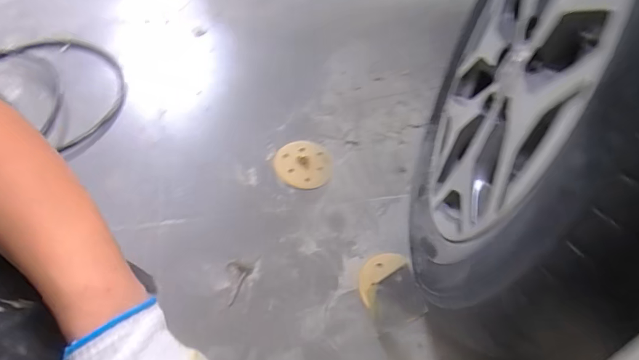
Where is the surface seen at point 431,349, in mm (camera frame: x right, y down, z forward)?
(175, 264, 648)

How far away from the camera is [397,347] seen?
0.637 metres

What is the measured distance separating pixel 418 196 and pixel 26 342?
0.569 meters

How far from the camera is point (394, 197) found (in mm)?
797

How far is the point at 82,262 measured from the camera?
0.929 ft

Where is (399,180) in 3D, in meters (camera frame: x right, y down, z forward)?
(0.160, 0.001, 0.818)

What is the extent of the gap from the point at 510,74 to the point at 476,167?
12.5 cm

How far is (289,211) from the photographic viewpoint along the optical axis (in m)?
0.751

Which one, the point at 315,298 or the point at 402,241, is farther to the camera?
the point at 402,241

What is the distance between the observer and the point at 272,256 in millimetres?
704

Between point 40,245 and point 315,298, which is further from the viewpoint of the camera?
point 315,298

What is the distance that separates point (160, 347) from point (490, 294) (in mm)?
274

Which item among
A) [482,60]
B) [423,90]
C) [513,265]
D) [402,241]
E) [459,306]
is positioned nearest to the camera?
[513,265]

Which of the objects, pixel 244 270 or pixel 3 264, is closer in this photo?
pixel 3 264

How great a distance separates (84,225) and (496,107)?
19.39 inches

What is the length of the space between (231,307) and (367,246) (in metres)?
0.257

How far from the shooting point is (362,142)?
85.0 centimetres

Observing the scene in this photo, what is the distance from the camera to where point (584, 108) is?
0.322 m

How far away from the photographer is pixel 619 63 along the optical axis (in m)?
0.294

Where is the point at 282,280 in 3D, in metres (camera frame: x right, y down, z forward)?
(-0.063, 0.167, 0.681)

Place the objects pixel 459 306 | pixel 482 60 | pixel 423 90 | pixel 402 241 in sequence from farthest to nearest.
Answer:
pixel 423 90
pixel 402 241
pixel 482 60
pixel 459 306

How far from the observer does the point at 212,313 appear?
627mm

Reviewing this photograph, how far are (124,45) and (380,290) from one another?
46.31 inches
